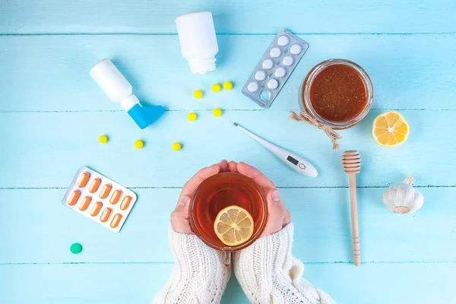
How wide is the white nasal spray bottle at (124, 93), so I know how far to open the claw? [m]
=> Somewhere near 0.030 m.
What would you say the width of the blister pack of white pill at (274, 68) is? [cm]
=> I'd estimate 4.3 cm.
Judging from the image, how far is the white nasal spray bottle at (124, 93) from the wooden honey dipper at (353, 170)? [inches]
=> About 12.1 in apart.
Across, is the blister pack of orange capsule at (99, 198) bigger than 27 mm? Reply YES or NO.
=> YES
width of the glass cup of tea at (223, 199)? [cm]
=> Approximately 9.3 cm.
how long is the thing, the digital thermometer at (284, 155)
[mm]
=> It's about 126 mm long.
